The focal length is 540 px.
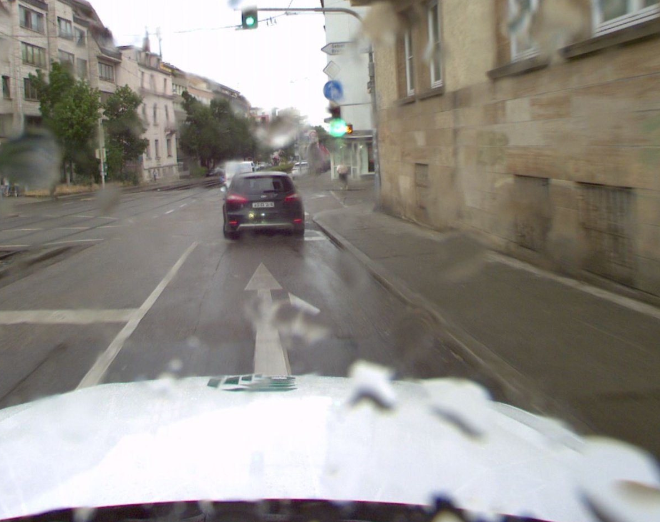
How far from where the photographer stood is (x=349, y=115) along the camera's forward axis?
31.4 meters

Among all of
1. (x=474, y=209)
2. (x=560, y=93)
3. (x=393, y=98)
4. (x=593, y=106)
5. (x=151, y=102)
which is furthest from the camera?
(x=151, y=102)

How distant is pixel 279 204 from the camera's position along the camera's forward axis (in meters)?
11.0

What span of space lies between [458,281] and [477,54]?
382 cm

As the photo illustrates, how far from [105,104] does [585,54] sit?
54.7 meters

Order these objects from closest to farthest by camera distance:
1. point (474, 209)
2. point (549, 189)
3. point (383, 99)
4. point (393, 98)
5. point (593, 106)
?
point (593, 106)
point (549, 189)
point (474, 209)
point (393, 98)
point (383, 99)

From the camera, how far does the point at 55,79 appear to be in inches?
1551

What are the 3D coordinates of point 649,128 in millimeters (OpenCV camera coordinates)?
(2752, -1188, 5103)

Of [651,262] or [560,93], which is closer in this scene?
[651,262]

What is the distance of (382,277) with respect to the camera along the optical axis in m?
7.21

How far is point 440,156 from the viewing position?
33.8 feet

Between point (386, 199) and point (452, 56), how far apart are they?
6044 millimetres

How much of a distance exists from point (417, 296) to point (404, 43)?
833cm

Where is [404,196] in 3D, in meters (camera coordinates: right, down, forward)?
(1.67, -1.53, 12.93)

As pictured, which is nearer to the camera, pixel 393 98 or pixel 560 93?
pixel 560 93

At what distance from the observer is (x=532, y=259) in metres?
7.46

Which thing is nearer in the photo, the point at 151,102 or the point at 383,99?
the point at 383,99

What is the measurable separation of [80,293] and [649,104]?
6441 mm

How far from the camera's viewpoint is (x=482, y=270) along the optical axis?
7.14 m

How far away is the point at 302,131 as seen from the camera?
39.8 metres

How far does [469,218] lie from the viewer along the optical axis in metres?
9.32

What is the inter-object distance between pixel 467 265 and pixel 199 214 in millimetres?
13090

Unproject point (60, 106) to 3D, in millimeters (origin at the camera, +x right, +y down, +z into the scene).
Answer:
(-21569, -12003, 39050)
